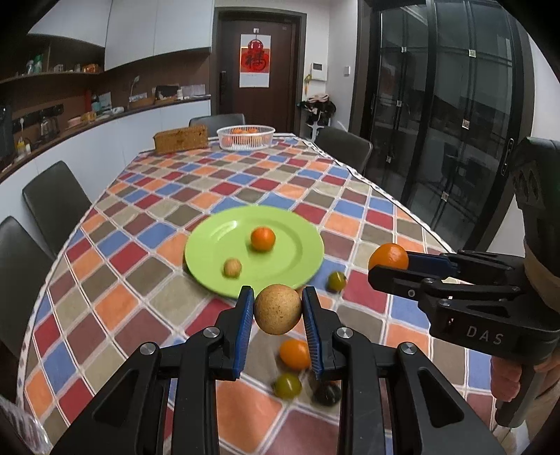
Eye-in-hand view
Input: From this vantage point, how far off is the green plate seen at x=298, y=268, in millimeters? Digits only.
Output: 302
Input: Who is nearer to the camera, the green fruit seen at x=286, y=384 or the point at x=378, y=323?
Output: green fruit seen at x=286, y=384
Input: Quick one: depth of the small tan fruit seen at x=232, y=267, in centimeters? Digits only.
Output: 28.4
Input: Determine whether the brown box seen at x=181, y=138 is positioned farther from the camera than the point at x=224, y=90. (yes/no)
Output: no
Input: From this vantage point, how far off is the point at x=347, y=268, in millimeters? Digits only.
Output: 326
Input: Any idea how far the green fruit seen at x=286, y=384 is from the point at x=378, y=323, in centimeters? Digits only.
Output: 14.8
